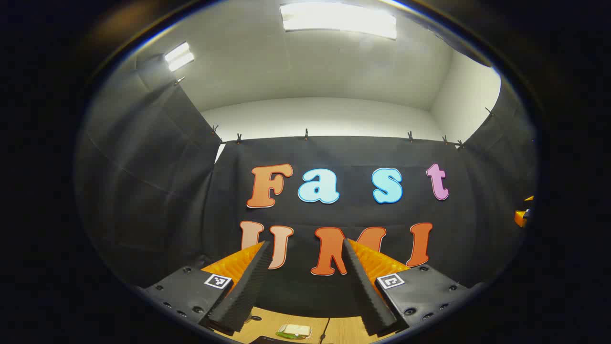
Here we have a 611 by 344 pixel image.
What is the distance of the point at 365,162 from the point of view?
462 mm

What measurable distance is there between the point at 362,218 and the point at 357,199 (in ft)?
0.214

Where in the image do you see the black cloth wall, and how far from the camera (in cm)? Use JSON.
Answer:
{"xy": [334, 158], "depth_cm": 48.8}

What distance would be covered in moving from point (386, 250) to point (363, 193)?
230 millimetres

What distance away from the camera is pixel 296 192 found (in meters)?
0.466

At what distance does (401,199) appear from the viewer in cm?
40.4

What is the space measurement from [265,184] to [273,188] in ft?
0.104

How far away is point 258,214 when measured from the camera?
455 mm

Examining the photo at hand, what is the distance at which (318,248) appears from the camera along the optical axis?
400mm

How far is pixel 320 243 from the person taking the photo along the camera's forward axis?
39.8 centimetres

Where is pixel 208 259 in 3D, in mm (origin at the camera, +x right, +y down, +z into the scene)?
(-340, 343, 365)

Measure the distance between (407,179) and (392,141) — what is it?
16.7 cm

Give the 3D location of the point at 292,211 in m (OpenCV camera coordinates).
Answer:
(-0.038, 0.131, 0.446)

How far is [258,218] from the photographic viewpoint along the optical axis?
45.0 cm

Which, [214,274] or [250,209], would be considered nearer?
[214,274]

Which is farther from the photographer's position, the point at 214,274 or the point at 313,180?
the point at 313,180

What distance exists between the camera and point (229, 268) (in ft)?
0.247
